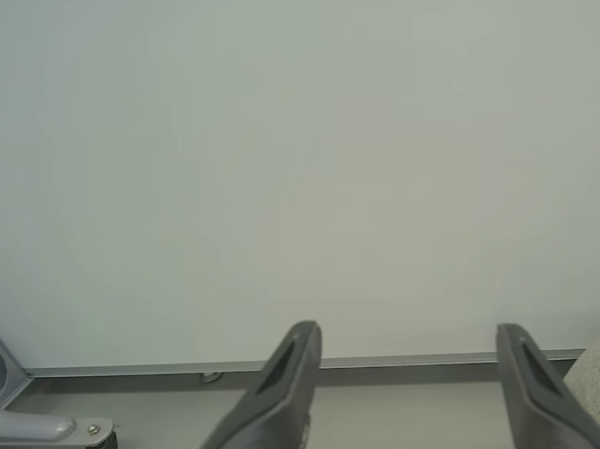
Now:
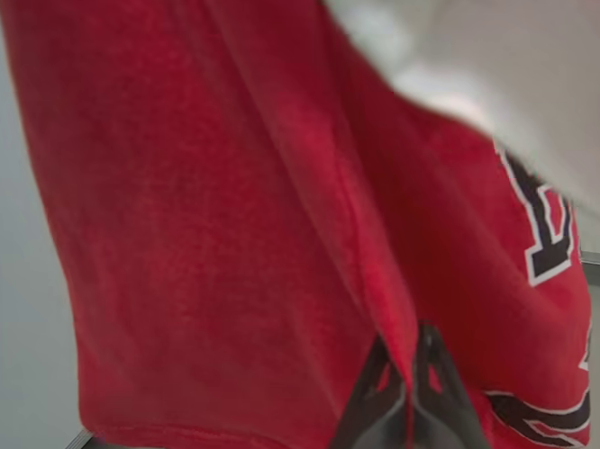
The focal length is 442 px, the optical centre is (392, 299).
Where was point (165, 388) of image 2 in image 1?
out of view
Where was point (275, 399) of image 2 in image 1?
out of view
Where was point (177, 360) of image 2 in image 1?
out of view
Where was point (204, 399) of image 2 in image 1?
out of view
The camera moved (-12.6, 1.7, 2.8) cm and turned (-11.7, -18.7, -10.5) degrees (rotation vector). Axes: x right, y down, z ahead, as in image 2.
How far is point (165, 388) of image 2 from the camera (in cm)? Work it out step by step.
Same point in image 1: out of view, so can't triangulate
Depth by eye ≈ 14.4 cm
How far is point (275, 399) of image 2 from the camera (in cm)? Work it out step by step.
Same point in image 1: out of view, so can't triangulate
Depth by eye ≈ 13.9 cm
